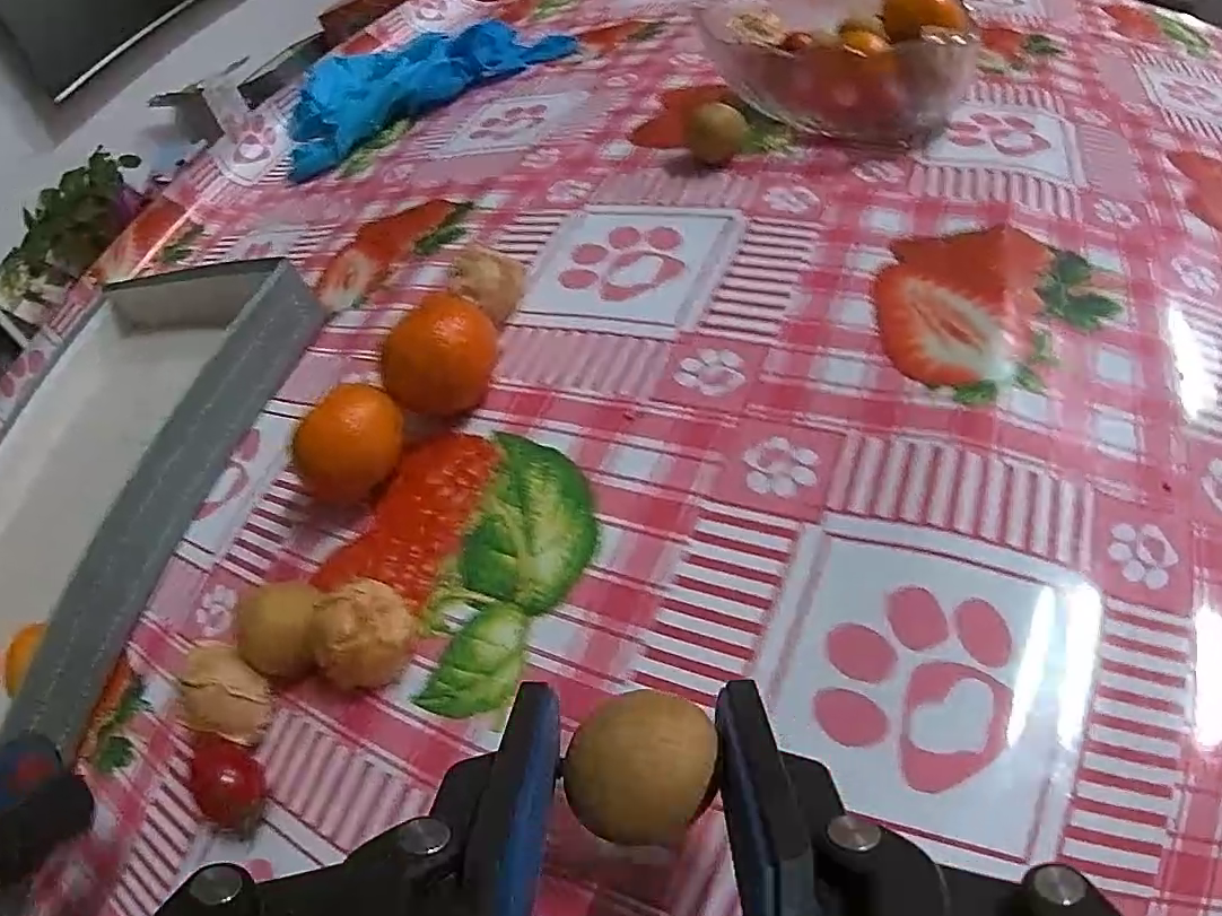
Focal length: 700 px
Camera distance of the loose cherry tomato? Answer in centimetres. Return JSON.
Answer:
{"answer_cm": 14.7}
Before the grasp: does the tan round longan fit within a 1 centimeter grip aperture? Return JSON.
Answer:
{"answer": false}
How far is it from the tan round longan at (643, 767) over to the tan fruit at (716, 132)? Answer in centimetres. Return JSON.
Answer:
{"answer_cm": 24.4}
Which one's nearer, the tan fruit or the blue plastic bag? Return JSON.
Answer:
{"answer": "tan fruit"}
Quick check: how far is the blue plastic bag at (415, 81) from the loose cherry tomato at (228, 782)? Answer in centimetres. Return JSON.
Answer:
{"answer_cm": 42.7}
